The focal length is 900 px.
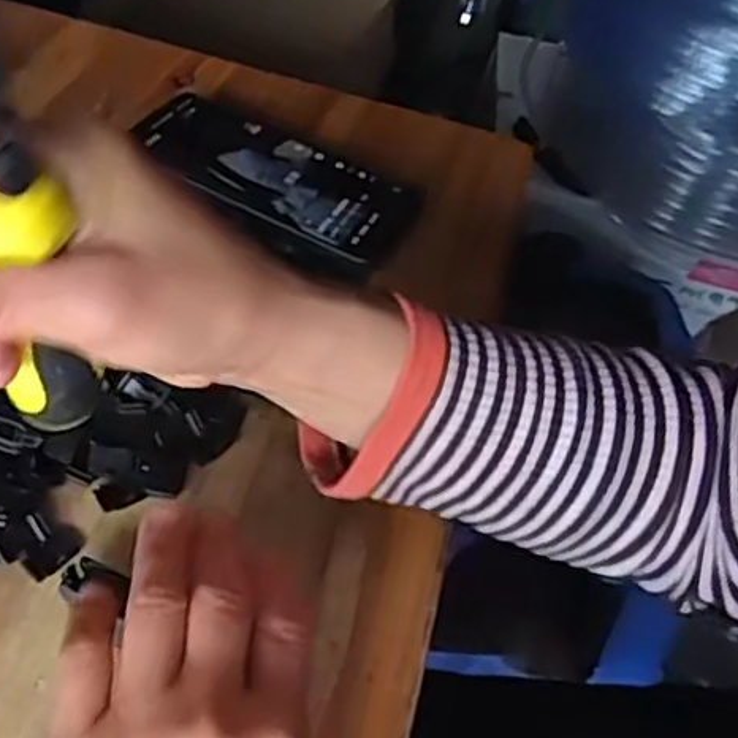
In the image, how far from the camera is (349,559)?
36.0 centimetres

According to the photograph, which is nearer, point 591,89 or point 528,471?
point 528,471

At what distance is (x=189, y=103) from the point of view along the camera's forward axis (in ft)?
1.724

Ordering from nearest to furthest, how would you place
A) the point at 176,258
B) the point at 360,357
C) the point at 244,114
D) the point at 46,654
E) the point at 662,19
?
the point at 176,258, the point at 360,357, the point at 46,654, the point at 244,114, the point at 662,19

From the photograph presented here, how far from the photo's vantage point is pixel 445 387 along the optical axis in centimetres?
29.4

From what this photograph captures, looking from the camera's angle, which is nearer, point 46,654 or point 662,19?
point 46,654

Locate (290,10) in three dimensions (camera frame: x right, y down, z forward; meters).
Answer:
(-0.096, -0.442, 1.066)

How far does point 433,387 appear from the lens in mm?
292

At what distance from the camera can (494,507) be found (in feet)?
1.081

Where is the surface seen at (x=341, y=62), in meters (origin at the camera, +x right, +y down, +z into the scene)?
(-0.036, -0.395, 1.131)

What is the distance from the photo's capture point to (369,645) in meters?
0.335

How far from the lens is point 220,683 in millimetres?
246

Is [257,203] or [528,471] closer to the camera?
[528,471]

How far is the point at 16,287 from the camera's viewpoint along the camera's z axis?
21.0 cm

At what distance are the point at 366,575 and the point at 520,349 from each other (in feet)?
0.357

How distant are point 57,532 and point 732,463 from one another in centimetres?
24.6

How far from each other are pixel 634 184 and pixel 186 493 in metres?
0.747

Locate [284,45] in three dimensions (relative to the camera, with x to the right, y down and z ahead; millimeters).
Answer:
(-108, -415, 1112)

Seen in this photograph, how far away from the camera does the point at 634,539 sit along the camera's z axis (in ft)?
1.125

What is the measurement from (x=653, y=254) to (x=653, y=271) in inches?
0.77

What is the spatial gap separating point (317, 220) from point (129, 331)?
26.4 cm

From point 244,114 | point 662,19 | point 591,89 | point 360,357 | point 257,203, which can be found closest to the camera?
point 360,357

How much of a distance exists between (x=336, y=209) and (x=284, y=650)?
0.276 metres
